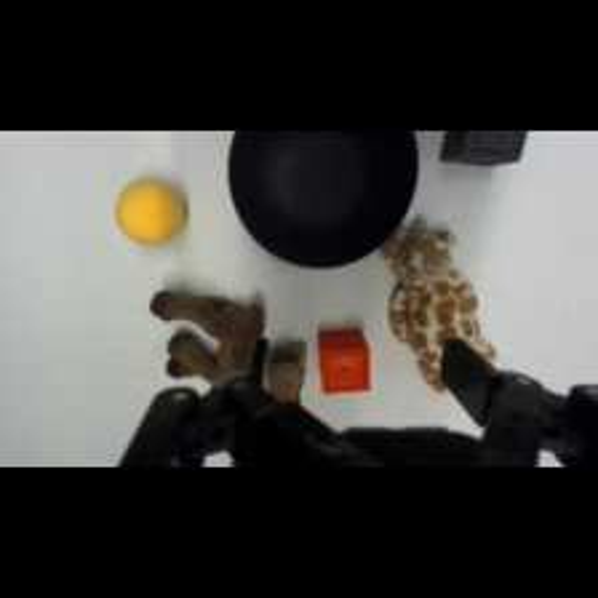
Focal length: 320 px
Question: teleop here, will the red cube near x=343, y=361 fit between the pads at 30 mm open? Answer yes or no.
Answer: No

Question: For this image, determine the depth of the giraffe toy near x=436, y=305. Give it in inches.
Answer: Roughly 13.8 in

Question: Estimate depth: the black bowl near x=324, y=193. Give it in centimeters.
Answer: Roughly 36.4 cm

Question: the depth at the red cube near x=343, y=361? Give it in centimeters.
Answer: Roughly 37.5 cm

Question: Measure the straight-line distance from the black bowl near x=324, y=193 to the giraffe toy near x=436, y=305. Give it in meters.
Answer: Roughly 0.176 m

